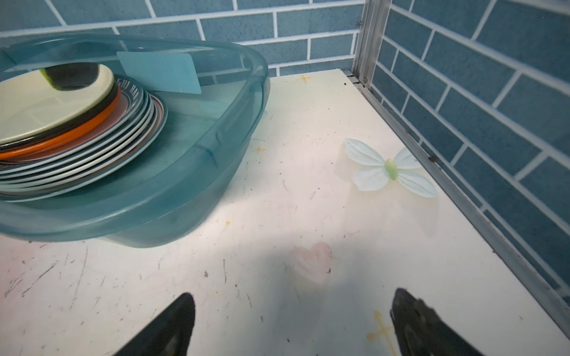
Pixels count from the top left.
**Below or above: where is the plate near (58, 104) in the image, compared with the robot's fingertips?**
above

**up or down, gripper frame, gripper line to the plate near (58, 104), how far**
6.4 centimeters up

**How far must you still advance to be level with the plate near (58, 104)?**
16.5 centimeters

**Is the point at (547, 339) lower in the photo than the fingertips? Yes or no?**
yes

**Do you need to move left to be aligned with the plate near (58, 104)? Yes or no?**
yes

